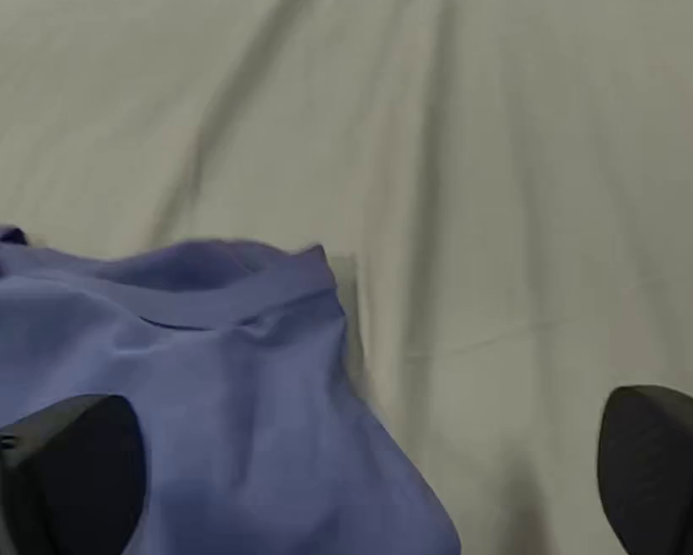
### Is the distance from the camera to pixel (494, 344) smaller than the distance from the camera to pixel (354, 192)? Return a boolean.
true

### I'd like the distance from the camera to pixel (484, 140). (Unit: centimeters) Just the number.
20.5

### Which is closer to where the photo was taken from, pixel (9, 203) or pixel (690, 97)?
pixel (690, 97)

### Answer this for the image: pixel (628, 199) closer to the camera than pixel (163, 200)? Return a boolean.
true

